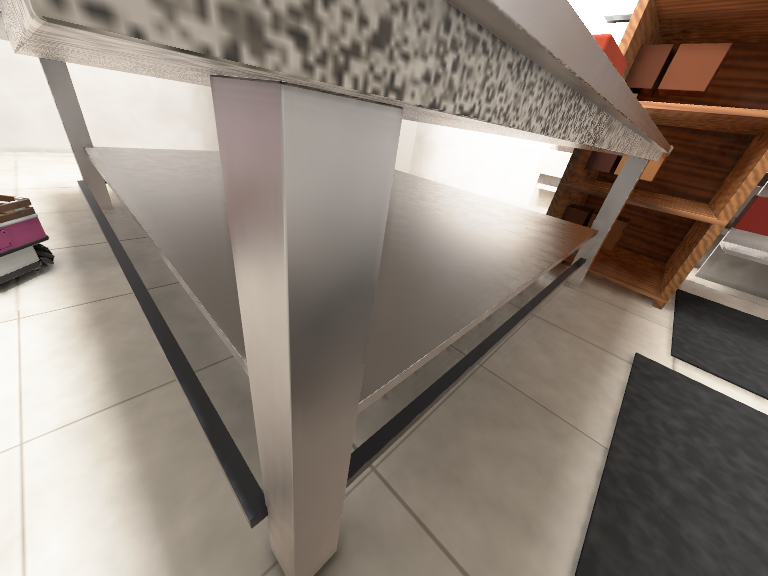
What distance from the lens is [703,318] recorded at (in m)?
1.79

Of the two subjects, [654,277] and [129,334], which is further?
[654,277]

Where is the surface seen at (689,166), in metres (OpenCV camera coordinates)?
(2.340, -0.931, 2.219)

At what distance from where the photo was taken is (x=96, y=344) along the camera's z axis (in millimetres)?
977

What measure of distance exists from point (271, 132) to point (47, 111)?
4.47 metres

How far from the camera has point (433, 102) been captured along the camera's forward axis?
0.18m

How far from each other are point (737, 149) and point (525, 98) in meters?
3.07

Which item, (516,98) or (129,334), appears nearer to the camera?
(516,98)

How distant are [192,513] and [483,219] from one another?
1653 millimetres

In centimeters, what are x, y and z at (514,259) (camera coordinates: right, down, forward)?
(52.4, -11.4, 116.2)

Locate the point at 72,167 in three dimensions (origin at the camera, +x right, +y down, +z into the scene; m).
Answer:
(-2.821, -1.091, 2.624)

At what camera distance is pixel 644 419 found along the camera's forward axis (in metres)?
1.02

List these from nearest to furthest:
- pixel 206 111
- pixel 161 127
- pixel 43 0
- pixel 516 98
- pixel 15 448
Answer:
pixel 43 0 < pixel 516 98 < pixel 15 448 < pixel 161 127 < pixel 206 111

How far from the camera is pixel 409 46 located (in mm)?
150

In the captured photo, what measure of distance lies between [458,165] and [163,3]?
4852 millimetres

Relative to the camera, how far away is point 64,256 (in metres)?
1.40

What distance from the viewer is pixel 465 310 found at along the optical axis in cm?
77.9

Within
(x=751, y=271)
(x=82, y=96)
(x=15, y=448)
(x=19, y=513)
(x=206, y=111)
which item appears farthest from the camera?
(x=206, y=111)

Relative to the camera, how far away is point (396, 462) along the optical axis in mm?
784

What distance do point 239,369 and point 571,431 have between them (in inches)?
44.04

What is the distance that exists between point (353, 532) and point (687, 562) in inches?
30.50

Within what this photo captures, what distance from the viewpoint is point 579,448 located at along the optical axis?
2.958 feet
